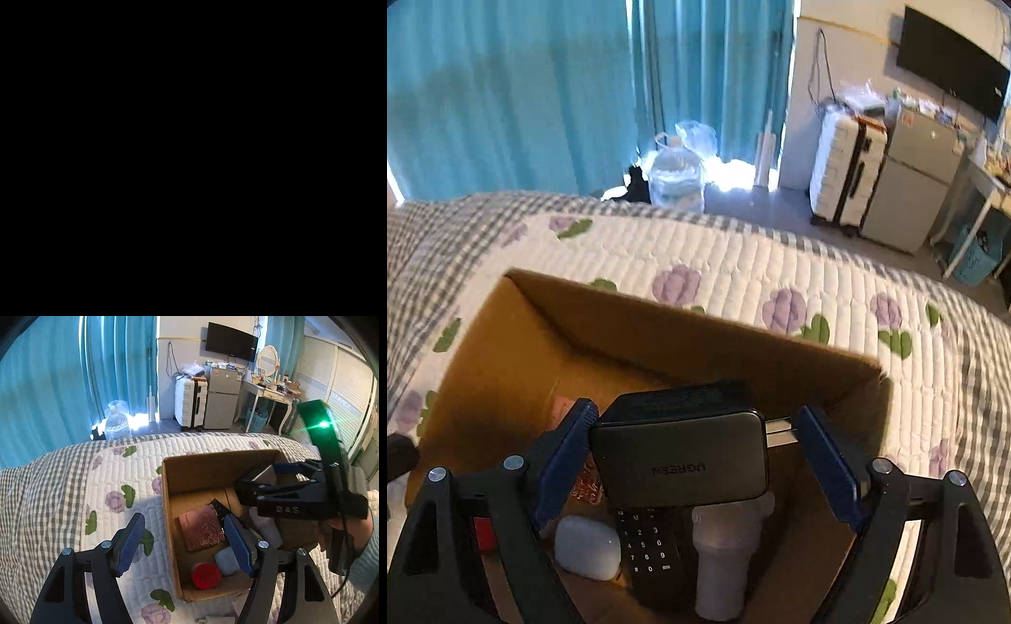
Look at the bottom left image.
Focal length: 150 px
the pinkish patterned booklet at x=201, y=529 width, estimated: 66 millimeters
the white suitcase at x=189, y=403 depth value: 1428 millimeters
